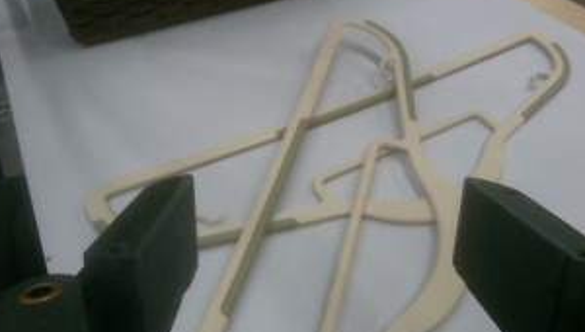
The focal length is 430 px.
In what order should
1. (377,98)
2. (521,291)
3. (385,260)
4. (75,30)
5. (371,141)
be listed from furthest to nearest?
(75,30) → (377,98) → (371,141) → (385,260) → (521,291)

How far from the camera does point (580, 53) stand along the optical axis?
395mm

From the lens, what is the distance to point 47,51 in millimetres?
375

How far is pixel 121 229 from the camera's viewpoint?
2.98 inches

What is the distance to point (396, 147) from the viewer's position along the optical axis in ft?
0.993

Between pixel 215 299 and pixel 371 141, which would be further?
pixel 371 141

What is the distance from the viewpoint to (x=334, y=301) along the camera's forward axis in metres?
0.226

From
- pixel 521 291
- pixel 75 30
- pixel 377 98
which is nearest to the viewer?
pixel 521 291

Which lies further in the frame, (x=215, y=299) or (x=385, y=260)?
(x=385, y=260)

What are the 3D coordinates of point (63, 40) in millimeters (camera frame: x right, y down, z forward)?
(-210, -116, 387)

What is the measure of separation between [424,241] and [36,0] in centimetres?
44.3

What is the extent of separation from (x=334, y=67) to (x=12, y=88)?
10.47 inches

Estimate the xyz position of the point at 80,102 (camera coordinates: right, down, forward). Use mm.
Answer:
(-166, -50, 331)

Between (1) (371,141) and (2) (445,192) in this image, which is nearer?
(2) (445,192)

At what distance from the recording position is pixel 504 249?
0.085 metres

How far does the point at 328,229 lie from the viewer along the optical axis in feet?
0.847

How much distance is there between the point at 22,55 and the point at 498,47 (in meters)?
0.429

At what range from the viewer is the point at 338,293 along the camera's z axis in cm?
23.0

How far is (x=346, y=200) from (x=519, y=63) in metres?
0.231

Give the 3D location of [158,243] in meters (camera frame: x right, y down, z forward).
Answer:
(-0.024, 0.014, 0.077)

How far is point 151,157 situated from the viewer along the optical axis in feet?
0.964

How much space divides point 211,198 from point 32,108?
17.2 cm
